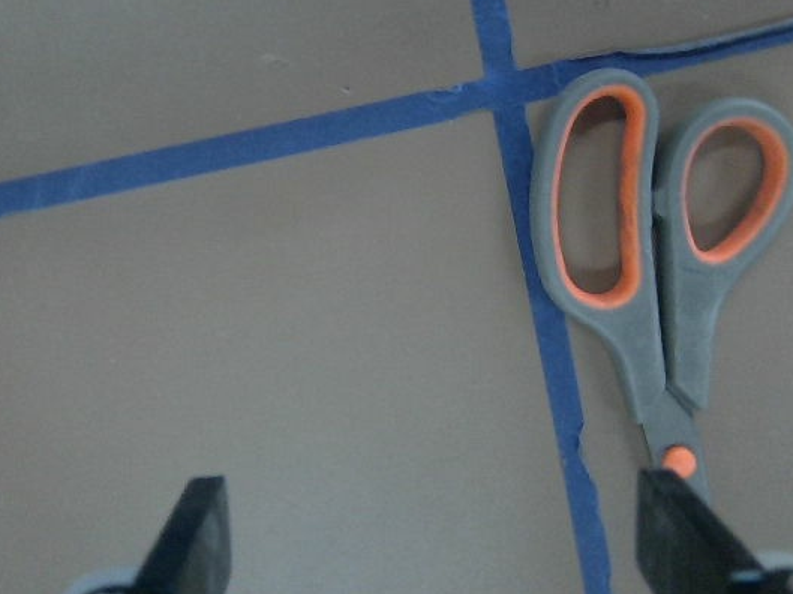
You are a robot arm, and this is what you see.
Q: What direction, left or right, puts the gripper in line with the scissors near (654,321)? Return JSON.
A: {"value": "right"}
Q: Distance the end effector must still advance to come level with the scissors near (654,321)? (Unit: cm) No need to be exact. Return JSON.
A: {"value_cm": 5}
